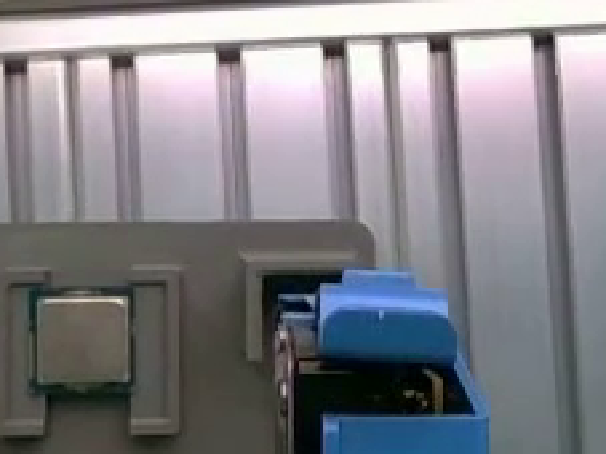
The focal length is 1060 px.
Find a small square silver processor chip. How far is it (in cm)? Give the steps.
Location: (81, 329)
Edges: (33, 341), (132, 341)
Span in the image = 132 - 33 = 99 px
True span ≈ 3.4 cm
Depth = focal length · true span / span in the image = 1060 · 3.4 / 99 = 36.4 cm
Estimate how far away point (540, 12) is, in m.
0.399
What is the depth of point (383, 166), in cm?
39.4
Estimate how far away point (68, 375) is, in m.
0.362
